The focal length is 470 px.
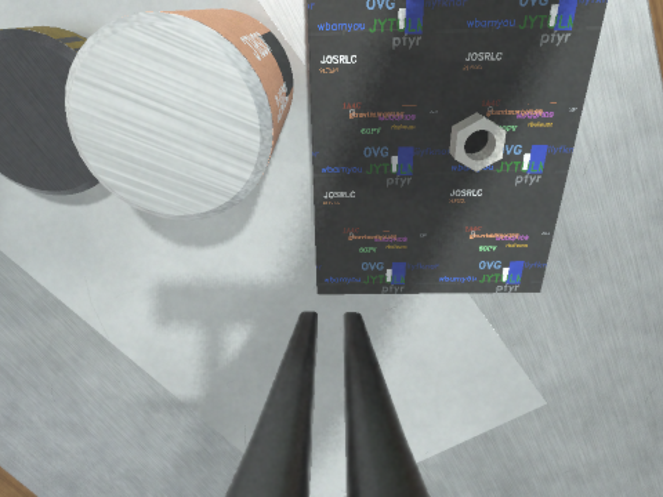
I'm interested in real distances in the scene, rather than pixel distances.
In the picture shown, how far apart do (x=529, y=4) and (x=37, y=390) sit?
43.1 centimetres

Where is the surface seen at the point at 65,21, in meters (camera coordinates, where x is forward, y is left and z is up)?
(0.246, 0.142, 0.121)

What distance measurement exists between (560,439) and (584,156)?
24.7 cm

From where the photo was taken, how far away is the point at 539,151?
0.27m

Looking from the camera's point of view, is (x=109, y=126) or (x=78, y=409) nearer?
(x=109, y=126)

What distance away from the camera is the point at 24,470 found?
416 millimetres

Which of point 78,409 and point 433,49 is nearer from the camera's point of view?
point 433,49

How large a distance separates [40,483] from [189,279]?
27.8 centimetres

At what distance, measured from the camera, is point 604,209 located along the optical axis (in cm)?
29.7

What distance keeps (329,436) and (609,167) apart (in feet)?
0.95

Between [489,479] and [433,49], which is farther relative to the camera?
[489,479]

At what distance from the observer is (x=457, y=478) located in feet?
1.37

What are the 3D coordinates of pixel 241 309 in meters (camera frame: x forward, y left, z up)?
(0.333, 0.065, -0.044)

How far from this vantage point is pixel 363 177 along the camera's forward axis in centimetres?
27.5

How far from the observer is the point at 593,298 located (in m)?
0.33

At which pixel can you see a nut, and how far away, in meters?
(486,152), 0.261 meters

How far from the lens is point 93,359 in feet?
1.17

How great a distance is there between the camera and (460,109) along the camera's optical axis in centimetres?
25.7

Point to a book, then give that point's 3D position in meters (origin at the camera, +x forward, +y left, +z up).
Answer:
(402,135), at (0.264, -0.040, 0.064)

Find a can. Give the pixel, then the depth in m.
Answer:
(21, 106), 0.233 m
